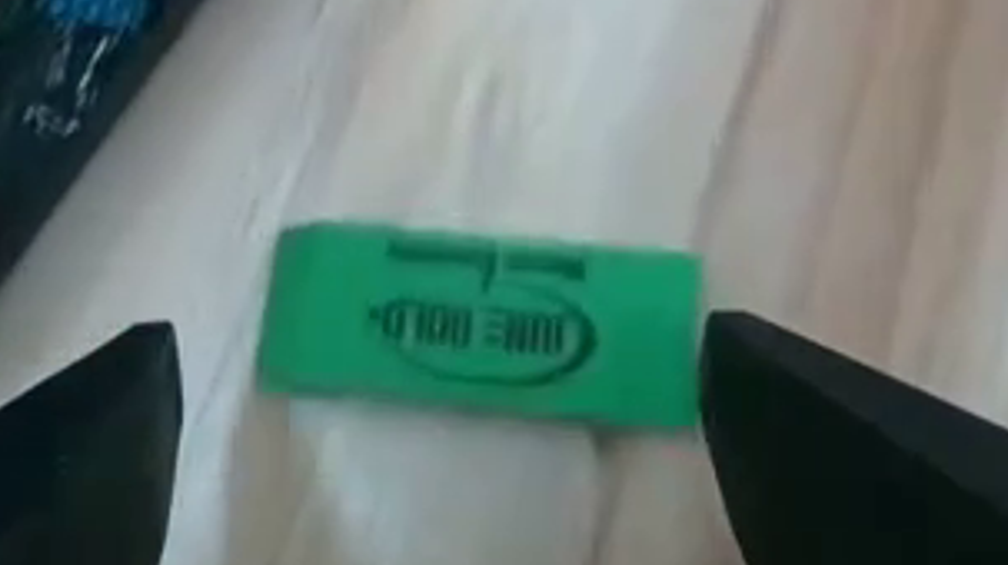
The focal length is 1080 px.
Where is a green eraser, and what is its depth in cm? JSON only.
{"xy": [537, 327], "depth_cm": 12.1}
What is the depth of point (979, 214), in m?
0.120
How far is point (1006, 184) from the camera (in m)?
0.121
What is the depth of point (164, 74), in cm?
14.6
